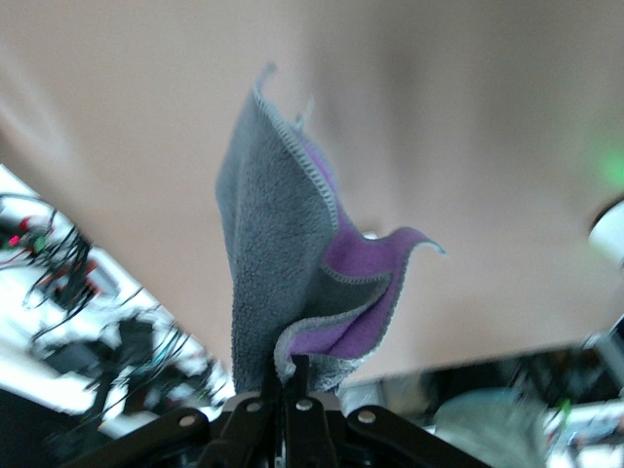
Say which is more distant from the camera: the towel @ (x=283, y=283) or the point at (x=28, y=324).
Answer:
The point at (x=28, y=324).
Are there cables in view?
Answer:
Yes, on the left
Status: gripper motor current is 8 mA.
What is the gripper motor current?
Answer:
The gripper motor current is 8 mA.
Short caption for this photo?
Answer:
Two-tone cloth held up by a gripper
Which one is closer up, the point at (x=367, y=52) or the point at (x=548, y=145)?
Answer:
The point at (x=367, y=52).
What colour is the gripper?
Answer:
Black
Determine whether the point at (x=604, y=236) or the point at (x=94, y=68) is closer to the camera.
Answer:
The point at (x=94, y=68).
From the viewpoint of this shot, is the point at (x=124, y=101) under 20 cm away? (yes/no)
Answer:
No.
